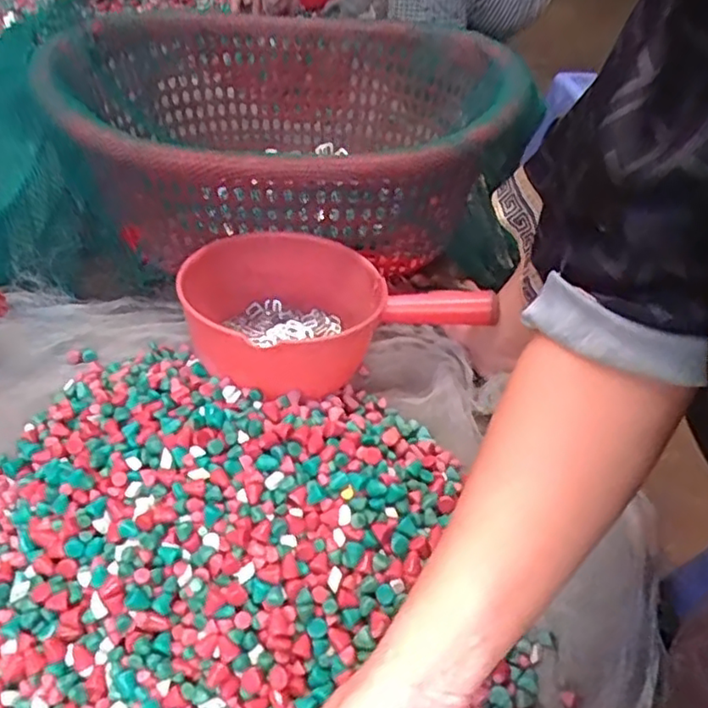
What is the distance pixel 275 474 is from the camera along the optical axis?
515 mm

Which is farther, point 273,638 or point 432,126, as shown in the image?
point 432,126

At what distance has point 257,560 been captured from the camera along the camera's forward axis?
479mm

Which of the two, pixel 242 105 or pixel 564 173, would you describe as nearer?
pixel 564 173

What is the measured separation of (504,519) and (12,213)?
0.603 m

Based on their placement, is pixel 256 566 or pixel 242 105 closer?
pixel 256 566

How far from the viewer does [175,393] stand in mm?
577

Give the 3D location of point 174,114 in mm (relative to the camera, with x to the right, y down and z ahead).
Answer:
(-242, -322, 866)

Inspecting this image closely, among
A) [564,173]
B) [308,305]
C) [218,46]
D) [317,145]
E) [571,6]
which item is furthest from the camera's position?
[571,6]

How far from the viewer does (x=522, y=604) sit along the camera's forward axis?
0.335 m

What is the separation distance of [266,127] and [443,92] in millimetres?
263

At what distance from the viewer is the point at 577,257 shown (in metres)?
0.338

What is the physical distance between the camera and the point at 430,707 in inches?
13.06

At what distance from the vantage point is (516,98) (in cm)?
65.3

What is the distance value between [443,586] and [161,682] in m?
0.225

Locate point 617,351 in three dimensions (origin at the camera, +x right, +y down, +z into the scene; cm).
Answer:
(12.7, -0.1, 31.6)

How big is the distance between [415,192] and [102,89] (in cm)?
41.6

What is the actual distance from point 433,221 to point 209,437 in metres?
0.348

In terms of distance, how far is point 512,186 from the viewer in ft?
1.729

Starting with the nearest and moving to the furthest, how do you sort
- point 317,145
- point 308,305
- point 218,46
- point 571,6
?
point 308,305 < point 218,46 < point 317,145 < point 571,6

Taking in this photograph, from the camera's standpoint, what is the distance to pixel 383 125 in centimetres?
90.9

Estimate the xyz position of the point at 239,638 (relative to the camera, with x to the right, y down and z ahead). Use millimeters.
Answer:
(-80, 200, 457)

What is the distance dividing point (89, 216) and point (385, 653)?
1.758 feet
